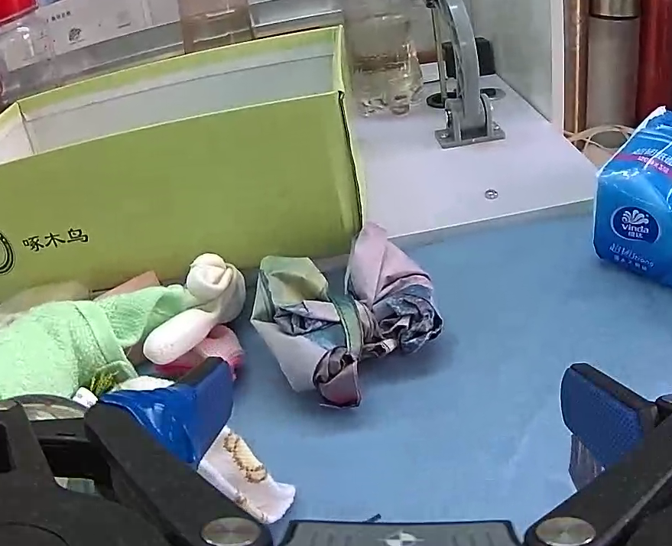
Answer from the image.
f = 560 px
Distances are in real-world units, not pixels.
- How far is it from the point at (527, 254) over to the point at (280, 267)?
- 13.5 cm
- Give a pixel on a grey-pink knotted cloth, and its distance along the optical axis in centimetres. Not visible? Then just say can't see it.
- (350, 313), 25.0 cm
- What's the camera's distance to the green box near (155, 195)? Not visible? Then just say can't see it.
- 28.6 cm
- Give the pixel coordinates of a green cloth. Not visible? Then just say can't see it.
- (56, 340)
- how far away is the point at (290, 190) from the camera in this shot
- 28.4 cm
